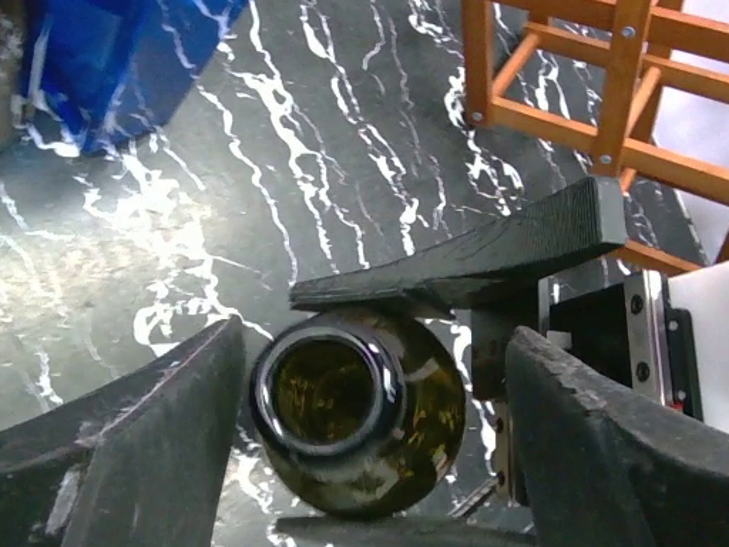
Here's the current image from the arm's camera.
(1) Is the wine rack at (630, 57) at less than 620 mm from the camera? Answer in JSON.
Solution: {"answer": true}
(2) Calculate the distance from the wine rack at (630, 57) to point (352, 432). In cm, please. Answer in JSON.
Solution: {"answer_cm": 30.8}
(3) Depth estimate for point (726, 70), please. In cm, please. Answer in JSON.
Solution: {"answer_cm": 58.3}
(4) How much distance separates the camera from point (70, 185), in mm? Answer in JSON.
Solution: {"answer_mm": 336}
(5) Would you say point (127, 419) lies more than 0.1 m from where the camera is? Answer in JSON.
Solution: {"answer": false}
